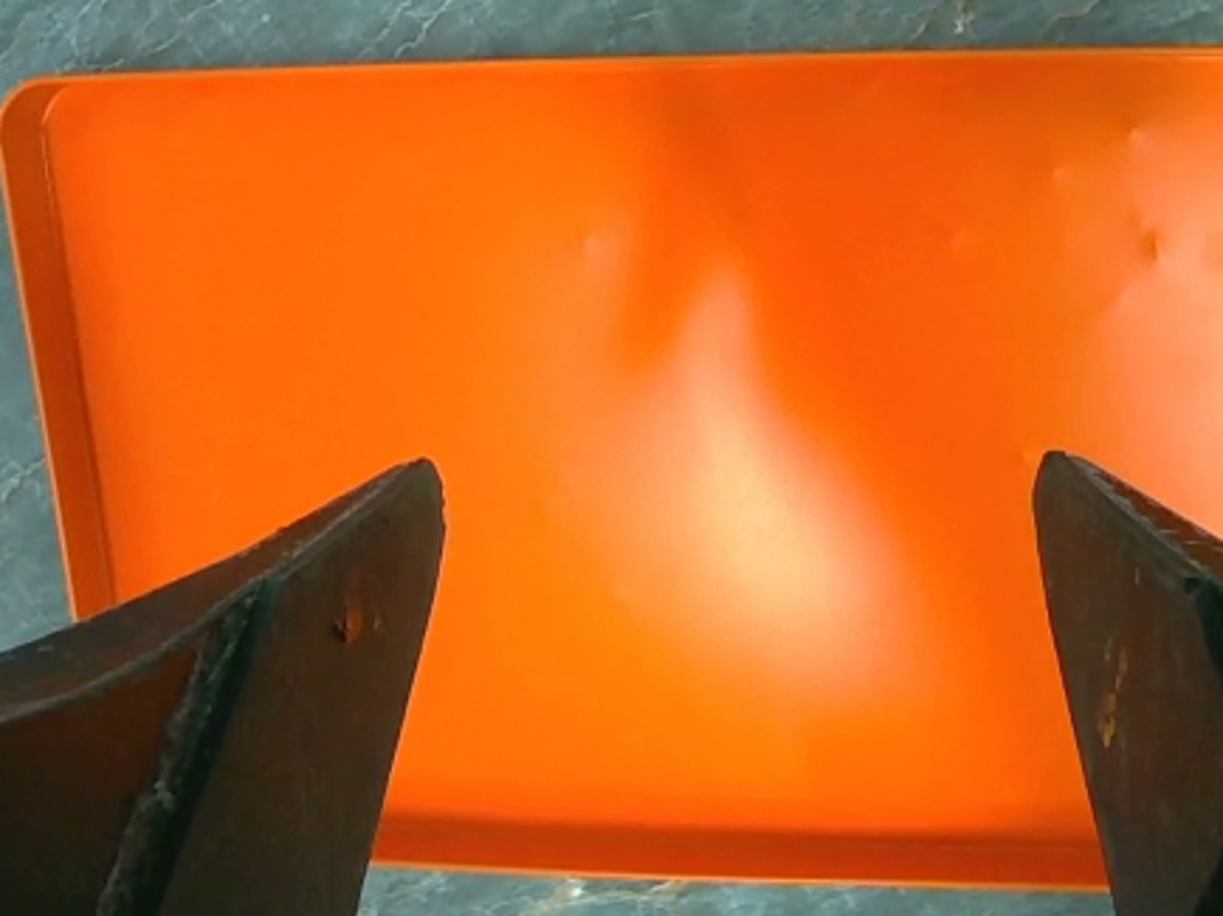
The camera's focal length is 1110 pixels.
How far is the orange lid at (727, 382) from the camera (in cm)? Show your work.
Actual span: about 20.7 cm
Edge pixels: (723, 56), (734, 876)
Span in pixels = sqrt((734 - 723)^2 + (876 - 56)^2) = 820 px
Depth = focal length * actual span / span in pixels = 1110 * 20.7 / 820 = 28.0 cm
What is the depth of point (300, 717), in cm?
10.1
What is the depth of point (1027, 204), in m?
0.251
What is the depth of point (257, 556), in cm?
10.7
